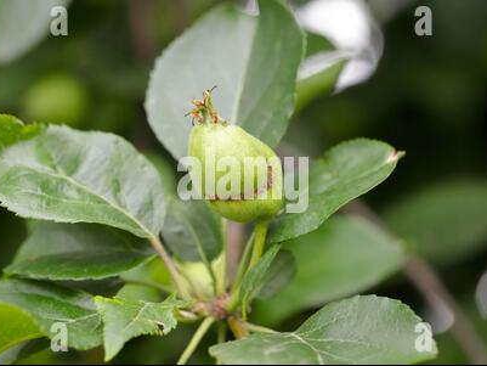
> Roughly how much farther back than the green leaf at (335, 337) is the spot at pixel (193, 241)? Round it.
approx. 0.06 meters
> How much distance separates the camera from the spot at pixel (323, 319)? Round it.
approx. 0.34 meters
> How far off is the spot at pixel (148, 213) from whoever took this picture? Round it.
approx. 0.38 meters
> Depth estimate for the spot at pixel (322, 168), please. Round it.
approx. 0.38 meters
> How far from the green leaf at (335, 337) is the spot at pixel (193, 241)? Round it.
approx. 0.07 meters
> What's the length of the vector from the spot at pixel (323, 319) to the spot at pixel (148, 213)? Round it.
approx. 0.06 meters
